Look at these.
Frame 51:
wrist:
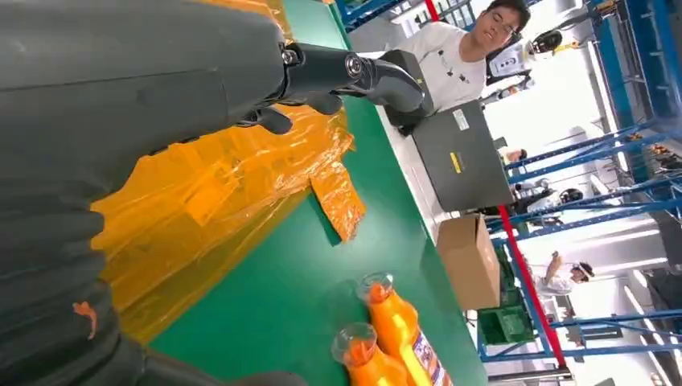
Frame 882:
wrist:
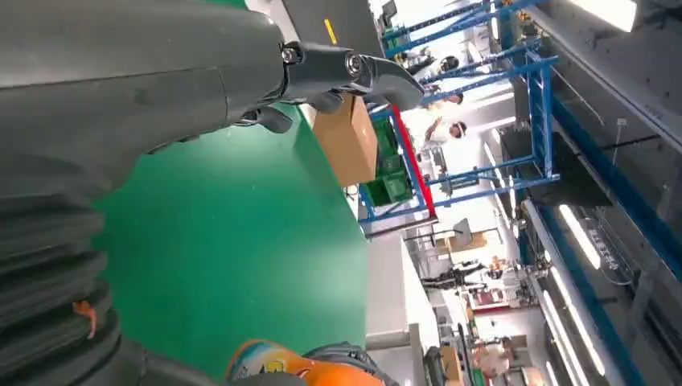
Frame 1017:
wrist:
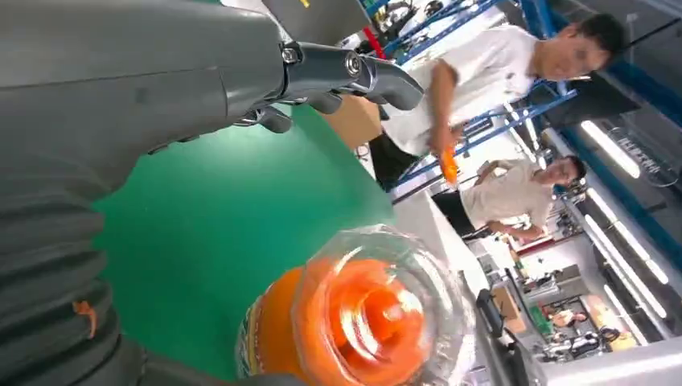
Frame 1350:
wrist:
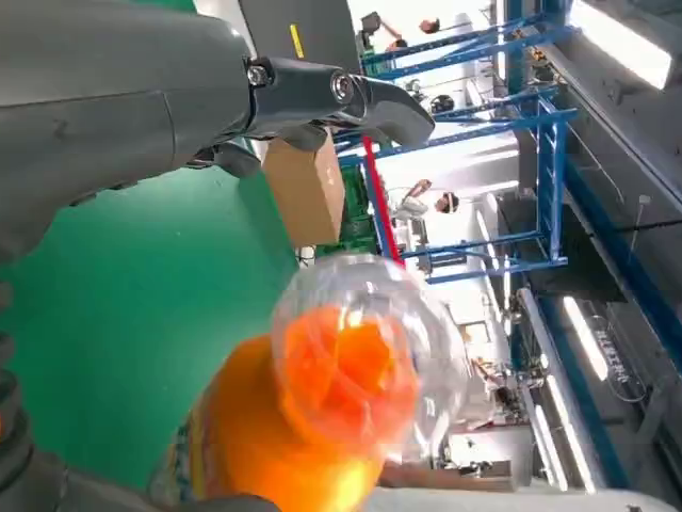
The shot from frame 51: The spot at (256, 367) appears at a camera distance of 32.9 centimeters.
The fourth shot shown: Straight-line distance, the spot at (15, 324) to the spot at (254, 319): 48.3 centimeters.
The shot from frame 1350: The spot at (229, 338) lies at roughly 68.1 centimeters from the camera.
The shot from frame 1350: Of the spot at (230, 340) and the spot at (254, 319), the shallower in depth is the spot at (230, 340).
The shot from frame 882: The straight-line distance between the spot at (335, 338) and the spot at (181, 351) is 46.3 centimeters.
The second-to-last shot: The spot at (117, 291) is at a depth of 28.7 centimeters.
